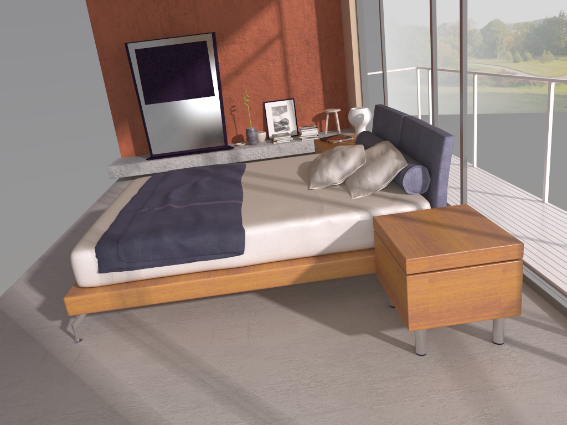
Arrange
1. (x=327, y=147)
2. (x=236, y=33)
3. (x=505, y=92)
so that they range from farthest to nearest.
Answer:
(x=505, y=92) > (x=236, y=33) > (x=327, y=147)

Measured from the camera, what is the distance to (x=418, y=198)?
3066mm

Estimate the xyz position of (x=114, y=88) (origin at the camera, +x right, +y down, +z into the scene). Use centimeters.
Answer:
(-243, -178, 707)

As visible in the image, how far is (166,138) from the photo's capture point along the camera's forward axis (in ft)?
22.6

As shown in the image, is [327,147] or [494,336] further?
[327,147]

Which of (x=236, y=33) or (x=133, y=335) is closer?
(x=133, y=335)

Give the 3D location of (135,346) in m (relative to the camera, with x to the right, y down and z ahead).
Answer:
(-0.87, 0.79, 2.89)

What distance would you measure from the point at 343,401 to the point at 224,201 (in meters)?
1.67

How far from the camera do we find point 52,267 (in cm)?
423

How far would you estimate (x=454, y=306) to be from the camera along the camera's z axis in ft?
7.76

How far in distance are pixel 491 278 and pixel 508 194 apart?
2.35 m

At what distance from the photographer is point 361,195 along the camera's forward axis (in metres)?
3.21

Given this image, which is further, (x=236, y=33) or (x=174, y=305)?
(x=236, y=33)

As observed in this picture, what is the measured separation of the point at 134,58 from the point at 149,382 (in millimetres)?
5171

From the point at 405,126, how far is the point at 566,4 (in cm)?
1974

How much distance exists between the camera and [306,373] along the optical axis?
247cm

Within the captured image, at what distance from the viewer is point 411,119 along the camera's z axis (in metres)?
3.55

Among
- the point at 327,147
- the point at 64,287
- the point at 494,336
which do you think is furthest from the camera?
the point at 327,147

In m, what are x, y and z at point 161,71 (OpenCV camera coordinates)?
(-1.65, -1.92, 6.65)

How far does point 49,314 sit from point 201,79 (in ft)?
13.7

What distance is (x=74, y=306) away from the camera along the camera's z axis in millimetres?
2937

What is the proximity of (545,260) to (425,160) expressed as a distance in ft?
3.24

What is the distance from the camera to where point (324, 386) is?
92.7 inches
